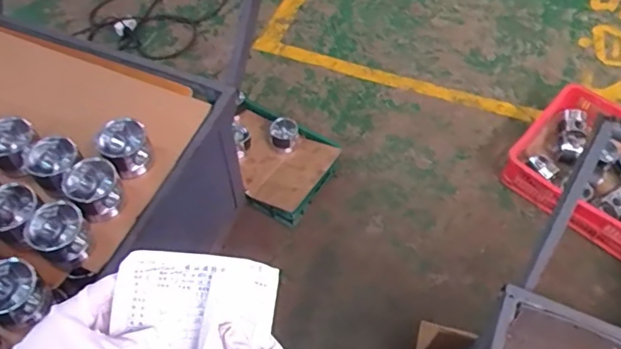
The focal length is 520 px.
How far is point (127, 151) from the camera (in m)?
0.965
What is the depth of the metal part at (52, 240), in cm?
89.7
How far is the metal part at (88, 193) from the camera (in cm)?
94.6
